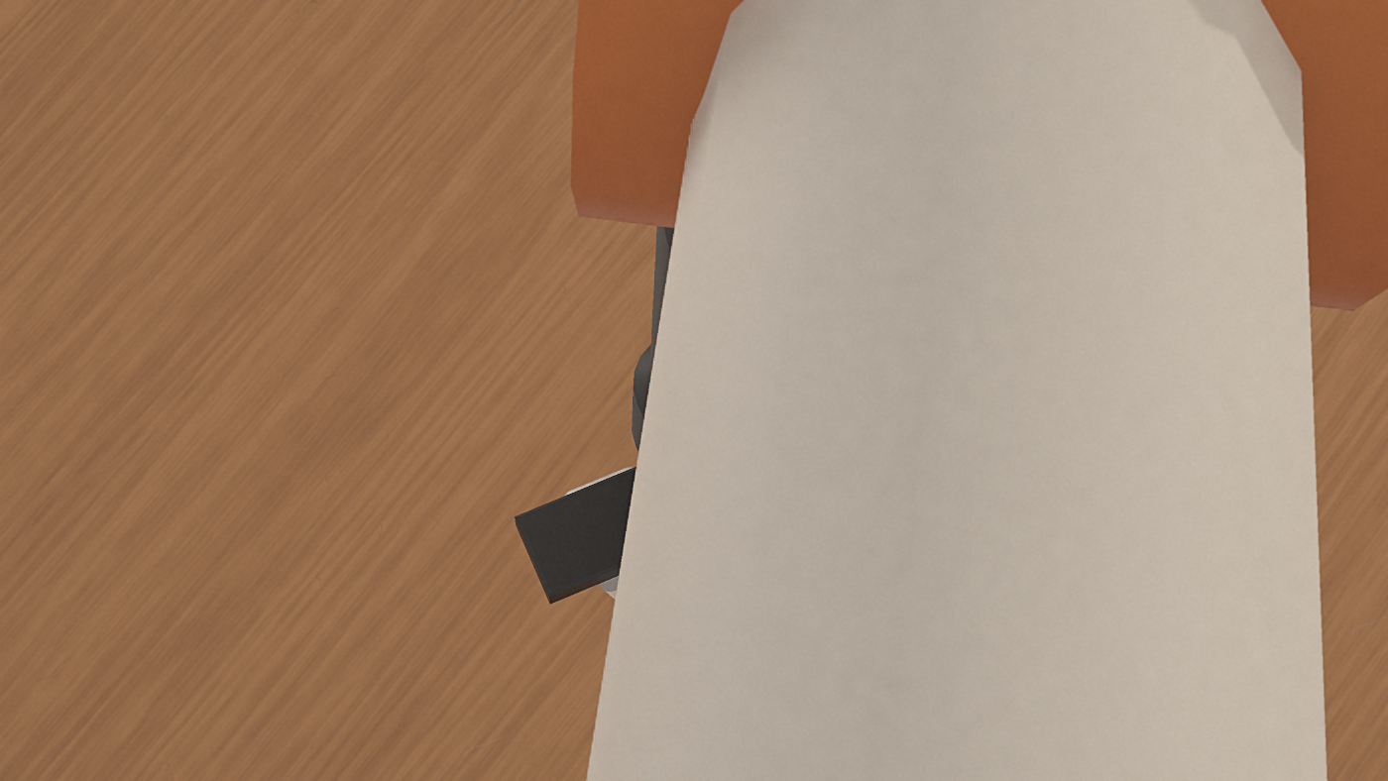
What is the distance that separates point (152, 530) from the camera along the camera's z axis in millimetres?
1554

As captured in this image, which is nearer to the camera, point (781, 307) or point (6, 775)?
point (781, 307)

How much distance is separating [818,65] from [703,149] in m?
0.02

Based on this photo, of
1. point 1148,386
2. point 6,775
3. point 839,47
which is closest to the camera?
point 1148,386

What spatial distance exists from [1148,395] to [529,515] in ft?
0.77

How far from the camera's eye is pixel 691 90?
0.24 m

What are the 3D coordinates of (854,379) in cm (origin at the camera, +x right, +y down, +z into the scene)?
(1.1, -0.1, 19.7)

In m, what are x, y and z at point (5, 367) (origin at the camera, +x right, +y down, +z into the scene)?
(-0.392, -0.013, 1.585)

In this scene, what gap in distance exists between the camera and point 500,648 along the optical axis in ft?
5.04

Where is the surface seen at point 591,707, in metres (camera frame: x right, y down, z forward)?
(-0.056, 0.173, 1.525)

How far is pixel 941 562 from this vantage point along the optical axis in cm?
18.4

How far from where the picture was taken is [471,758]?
59.60 inches

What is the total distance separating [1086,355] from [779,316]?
23mm

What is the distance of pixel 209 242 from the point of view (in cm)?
161.5

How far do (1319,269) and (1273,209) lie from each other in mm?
35

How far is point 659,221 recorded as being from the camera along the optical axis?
268 mm

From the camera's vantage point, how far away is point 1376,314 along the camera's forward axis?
1616mm

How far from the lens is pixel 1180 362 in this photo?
0.20 meters

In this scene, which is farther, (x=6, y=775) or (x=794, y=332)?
(x=6, y=775)

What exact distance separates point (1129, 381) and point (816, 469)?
0.076ft

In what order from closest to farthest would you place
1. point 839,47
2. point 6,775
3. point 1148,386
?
point 1148,386 → point 839,47 → point 6,775

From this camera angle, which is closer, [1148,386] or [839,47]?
[1148,386]
